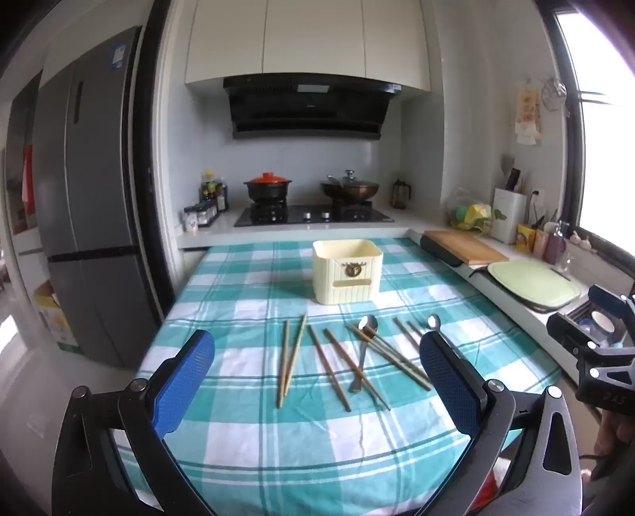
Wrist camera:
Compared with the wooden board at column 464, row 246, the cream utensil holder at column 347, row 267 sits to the left in the photo.
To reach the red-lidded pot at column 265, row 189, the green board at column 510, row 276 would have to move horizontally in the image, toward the left.
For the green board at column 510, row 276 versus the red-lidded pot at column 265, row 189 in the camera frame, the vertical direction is down.
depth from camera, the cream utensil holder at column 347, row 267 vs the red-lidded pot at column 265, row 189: closer
